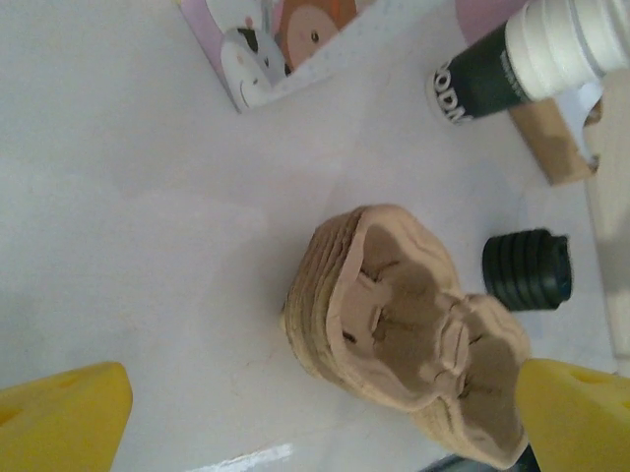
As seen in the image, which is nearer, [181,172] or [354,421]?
[181,172]

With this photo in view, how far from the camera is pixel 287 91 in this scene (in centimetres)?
26.1

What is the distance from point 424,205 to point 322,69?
0.190 m

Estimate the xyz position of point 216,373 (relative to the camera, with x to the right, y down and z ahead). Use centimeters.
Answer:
(-5.7, 7.9, 22.1)

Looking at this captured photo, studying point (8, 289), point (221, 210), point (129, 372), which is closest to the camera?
point (8, 289)

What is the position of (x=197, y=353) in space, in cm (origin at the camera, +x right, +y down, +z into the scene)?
(-6.6, 6.6, 21.6)

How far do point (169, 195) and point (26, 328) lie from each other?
0.307 ft

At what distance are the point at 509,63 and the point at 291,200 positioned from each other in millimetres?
236

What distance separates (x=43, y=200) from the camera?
0.181m

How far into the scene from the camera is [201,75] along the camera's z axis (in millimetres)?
245

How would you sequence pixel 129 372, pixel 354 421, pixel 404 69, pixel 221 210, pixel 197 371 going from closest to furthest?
1. pixel 129 372
2. pixel 197 371
3. pixel 221 210
4. pixel 354 421
5. pixel 404 69

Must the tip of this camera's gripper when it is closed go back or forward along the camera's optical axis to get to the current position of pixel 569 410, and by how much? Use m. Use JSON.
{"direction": "back", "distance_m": 0.019}

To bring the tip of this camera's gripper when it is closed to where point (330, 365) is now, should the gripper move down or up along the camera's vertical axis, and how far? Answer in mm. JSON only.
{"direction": "down", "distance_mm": 29}

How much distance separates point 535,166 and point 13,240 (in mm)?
621

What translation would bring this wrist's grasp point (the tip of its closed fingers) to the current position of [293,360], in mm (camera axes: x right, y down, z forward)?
(-16, 48, 162)

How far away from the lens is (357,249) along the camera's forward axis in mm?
201

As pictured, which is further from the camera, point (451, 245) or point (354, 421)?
point (451, 245)

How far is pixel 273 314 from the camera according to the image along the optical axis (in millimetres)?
251

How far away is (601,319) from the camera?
660 mm

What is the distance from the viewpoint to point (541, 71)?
1.076 feet

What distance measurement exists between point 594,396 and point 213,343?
0.191m

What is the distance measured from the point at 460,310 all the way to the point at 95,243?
224 millimetres

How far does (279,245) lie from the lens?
0.862 ft

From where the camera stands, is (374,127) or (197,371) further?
(374,127)

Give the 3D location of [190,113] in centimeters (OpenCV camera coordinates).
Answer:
(-7.6, -7.5, 23.6)

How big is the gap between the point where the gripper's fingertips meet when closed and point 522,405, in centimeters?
4.8

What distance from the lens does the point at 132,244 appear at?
0.667 ft
